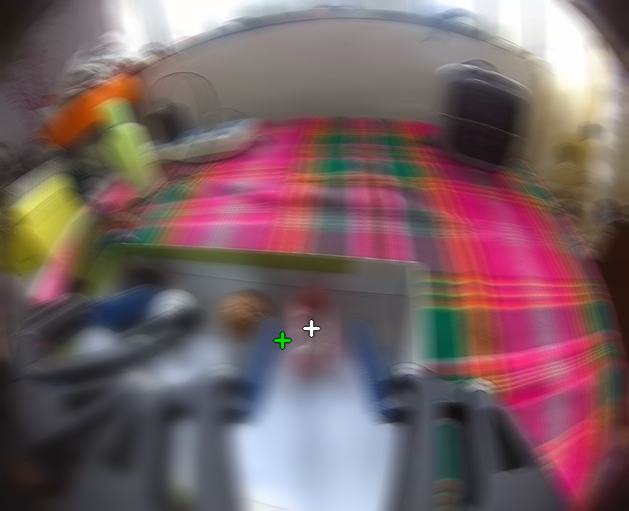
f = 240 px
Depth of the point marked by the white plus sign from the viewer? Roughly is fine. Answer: 129 mm
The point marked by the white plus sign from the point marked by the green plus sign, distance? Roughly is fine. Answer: 24 mm
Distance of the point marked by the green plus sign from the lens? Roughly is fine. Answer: 141 mm
